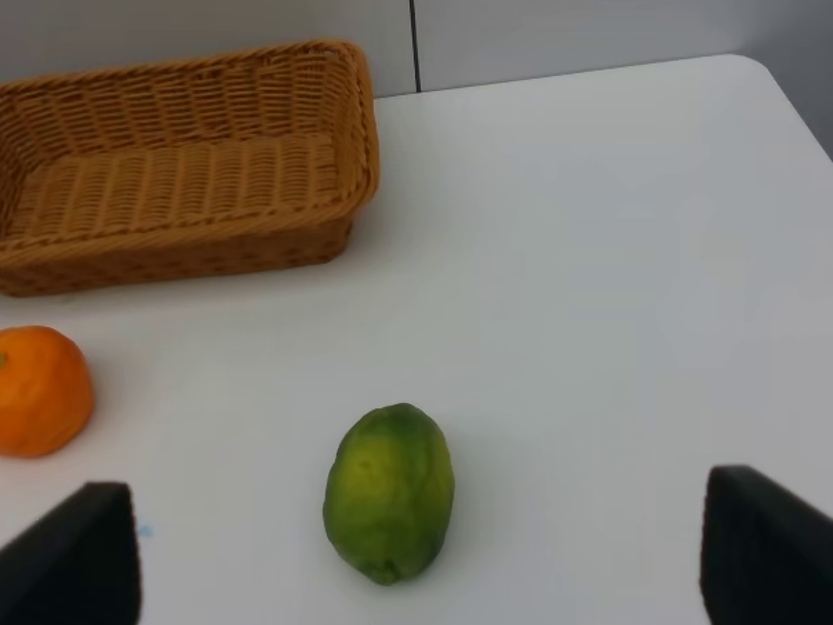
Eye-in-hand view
L/R offset to the orange from the tips in centimetres?
Left by 19.4cm
How far forward of the tool tip is the orange, along the tool axis in centimetres?
About 28.8cm
